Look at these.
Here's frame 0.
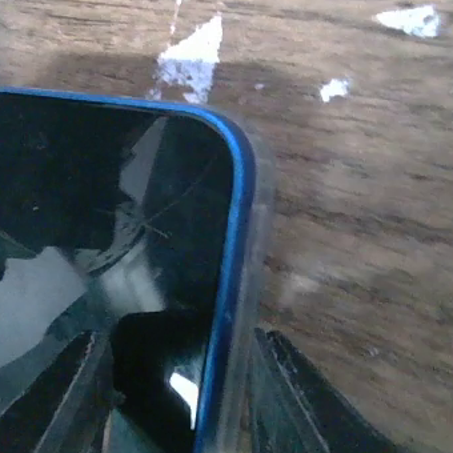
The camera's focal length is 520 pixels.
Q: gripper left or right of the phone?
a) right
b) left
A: a
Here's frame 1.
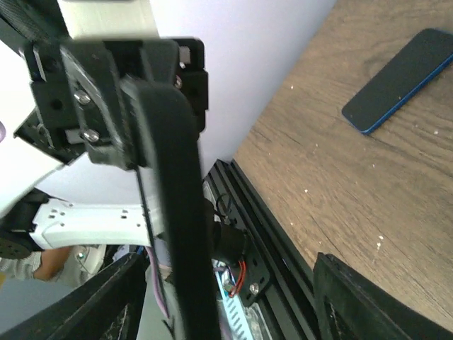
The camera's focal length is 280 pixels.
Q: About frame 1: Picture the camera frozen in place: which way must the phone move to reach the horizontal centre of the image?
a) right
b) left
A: b
